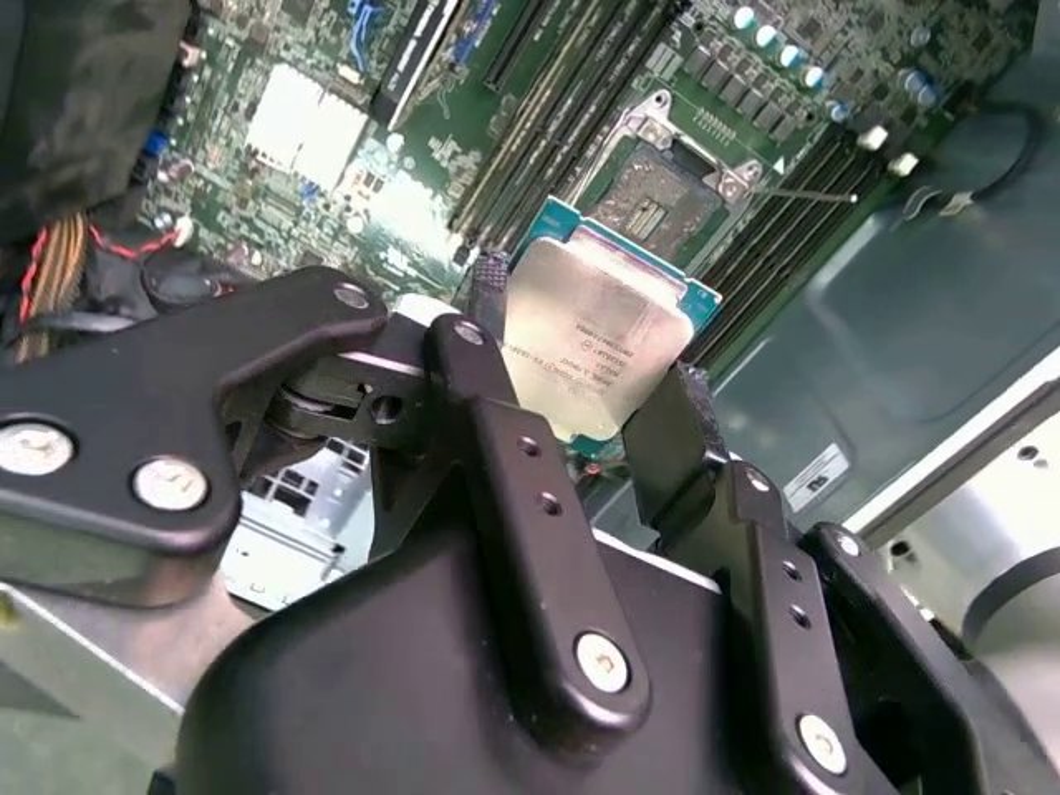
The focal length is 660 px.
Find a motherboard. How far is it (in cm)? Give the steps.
Location: (388, 141)
Opposite edges: (159, 149), (929, 149)
Size in pixels = 929 - 159 = 770 px
Real size ≈ 36.5 cm
Distance from the camera = focal length × real size / size in pixels = 660 × 36.5 / 770 = 31.3 cm
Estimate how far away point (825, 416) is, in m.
0.28
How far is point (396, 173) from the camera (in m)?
0.32
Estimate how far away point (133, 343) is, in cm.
7.4
